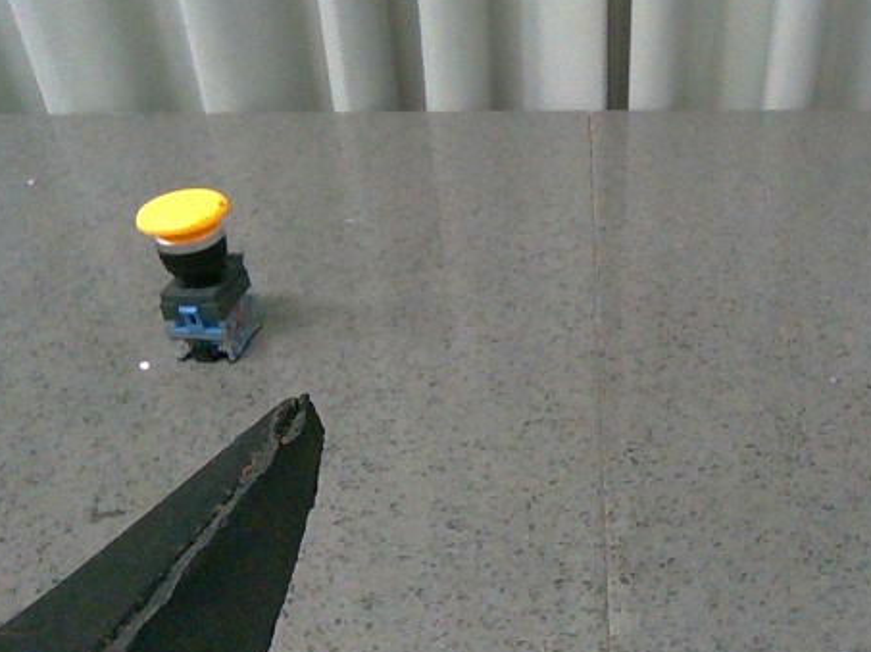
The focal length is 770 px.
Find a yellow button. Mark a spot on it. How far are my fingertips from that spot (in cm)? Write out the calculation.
Where the fingertips would meet: at (605, 415), depth ~ 10.0 cm
Yellow button: at (183, 214), depth ~ 33.2 cm
Forward = object depth - fingertip depth = 33.2 - 10.0 = 23.2 cm
Right of the fingertips ~ -16.6 cm
Down from the fingertips ~ -3.5 cm
Straight-line distance = sqrt(forward**2 + right**2 + down**2) = sqrt(23.2**2 + (-16.6)**2 + (-3.5)**2) = 28.7 cm
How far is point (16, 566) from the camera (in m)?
0.27
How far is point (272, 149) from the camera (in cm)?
58.8
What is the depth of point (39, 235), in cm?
47.7
